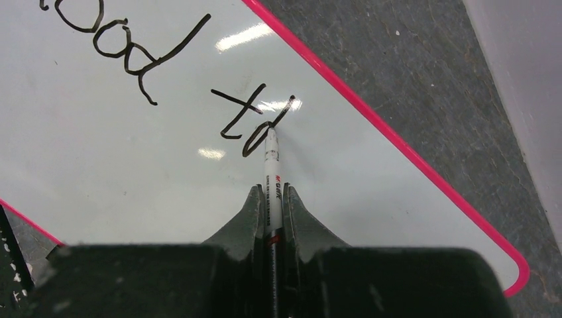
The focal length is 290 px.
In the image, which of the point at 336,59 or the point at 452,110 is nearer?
the point at 336,59

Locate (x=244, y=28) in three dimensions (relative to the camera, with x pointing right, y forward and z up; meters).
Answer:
(-0.020, 0.163, 0.075)

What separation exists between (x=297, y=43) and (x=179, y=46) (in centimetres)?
7.3

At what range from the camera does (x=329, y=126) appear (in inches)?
7.00

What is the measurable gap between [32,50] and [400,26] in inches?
17.88

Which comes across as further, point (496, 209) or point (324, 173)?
point (496, 209)

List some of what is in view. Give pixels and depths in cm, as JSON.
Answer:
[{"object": "white marker", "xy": [270, 165], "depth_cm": 15.1}, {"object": "fresh stroke", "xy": [256, 136], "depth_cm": 19.1}]

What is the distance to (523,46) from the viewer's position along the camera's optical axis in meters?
0.449

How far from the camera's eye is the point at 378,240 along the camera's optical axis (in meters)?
0.205

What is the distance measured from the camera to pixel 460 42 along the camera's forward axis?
0.469 meters

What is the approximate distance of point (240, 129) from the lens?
0.630ft

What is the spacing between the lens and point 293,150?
0.622 feet

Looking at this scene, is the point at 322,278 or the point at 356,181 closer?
the point at 322,278

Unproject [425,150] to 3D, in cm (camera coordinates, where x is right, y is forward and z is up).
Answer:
(22.2, 43.4, 1.4)

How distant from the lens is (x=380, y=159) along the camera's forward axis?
180 millimetres

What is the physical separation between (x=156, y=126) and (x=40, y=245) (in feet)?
0.740

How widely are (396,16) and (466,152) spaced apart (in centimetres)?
24.0

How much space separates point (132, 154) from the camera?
0.220 m
